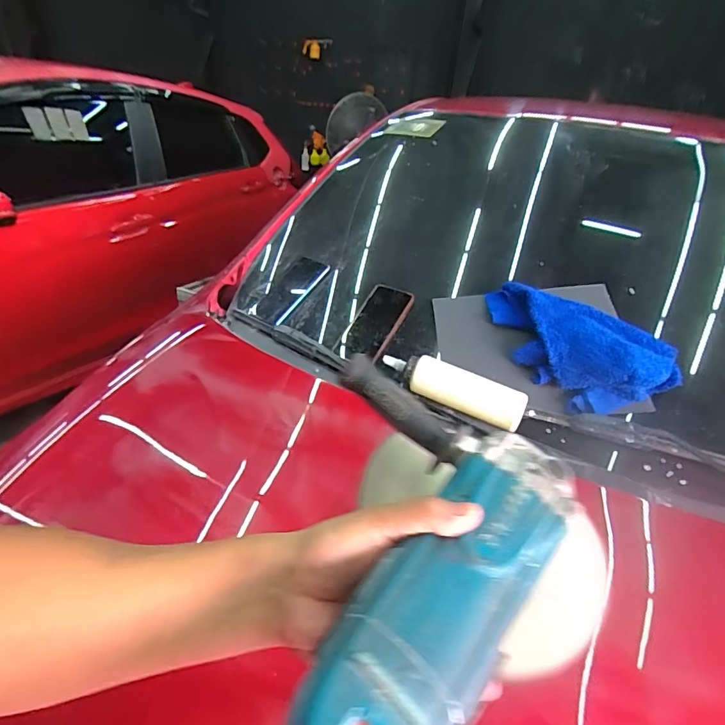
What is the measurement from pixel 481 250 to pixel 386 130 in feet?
1.674

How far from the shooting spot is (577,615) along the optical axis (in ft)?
1.198

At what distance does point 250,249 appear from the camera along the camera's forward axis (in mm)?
955

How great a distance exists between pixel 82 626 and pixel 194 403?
0.368 m

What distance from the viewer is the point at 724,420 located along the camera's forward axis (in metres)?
0.609

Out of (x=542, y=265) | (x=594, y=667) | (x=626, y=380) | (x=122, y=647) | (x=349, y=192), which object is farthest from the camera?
(x=349, y=192)

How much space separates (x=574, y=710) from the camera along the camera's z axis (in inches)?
13.16

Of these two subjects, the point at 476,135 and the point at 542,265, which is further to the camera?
the point at 476,135

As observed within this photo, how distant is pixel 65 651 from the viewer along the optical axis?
253 mm

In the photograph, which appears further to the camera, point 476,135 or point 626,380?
point 476,135

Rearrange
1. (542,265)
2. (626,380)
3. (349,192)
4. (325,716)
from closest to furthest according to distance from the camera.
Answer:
(325,716)
(626,380)
(542,265)
(349,192)

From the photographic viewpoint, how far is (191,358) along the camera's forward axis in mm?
687

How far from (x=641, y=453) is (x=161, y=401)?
2.117 feet

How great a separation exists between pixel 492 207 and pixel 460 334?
17.33 inches

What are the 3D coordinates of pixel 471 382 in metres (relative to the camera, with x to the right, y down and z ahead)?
(0.147, 0.027, 0.598)

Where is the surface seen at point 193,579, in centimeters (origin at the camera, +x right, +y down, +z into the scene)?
(-10.5, 13.5, 27.7)

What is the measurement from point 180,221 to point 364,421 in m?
2.495

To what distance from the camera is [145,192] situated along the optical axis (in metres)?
2.533

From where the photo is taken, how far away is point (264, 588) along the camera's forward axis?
0.276m

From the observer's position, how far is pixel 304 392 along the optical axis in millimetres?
619

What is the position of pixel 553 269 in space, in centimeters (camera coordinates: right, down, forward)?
(34.1, -16.5, 79.3)

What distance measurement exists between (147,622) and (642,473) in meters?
0.584

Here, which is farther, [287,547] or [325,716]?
[287,547]
